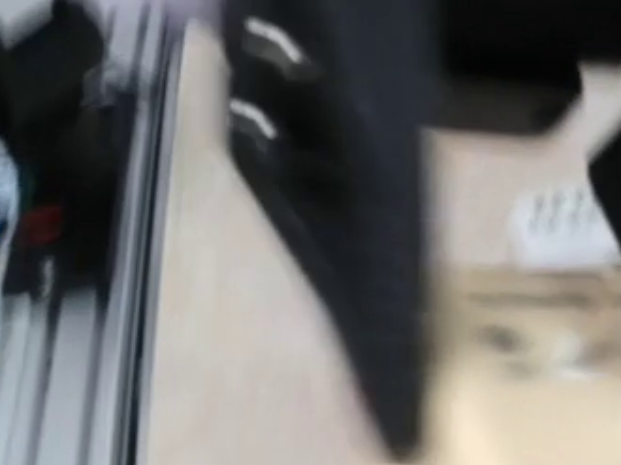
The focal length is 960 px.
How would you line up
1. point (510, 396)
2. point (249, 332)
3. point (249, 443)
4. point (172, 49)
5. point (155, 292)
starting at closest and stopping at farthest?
point (510, 396)
point (249, 443)
point (249, 332)
point (155, 292)
point (172, 49)

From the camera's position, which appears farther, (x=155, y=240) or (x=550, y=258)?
(x=155, y=240)

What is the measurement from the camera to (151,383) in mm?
503

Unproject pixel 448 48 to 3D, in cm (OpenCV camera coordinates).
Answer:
(2.1, -2.8, 14.4)

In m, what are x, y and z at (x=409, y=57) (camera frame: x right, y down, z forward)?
(0.013, -0.023, 0.126)

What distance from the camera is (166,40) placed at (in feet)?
2.47

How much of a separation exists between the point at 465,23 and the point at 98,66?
0.46m

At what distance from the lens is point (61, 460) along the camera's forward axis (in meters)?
0.48

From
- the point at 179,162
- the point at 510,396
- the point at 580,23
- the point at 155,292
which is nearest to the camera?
the point at 510,396

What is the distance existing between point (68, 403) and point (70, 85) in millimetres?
184

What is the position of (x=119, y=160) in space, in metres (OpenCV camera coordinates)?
(-0.127, -0.048, 0.638)

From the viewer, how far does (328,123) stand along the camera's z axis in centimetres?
15.2

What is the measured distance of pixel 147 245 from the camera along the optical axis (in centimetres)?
57.9

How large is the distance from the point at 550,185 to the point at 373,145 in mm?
439

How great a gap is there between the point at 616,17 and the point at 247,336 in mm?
385

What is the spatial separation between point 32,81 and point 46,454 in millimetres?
207

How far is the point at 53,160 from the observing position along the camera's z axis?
0.60m

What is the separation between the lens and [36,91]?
53.9cm

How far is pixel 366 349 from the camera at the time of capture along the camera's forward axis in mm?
130

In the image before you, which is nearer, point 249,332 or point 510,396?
point 510,396

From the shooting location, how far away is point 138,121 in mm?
676

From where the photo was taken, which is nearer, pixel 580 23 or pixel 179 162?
pixel 580 23
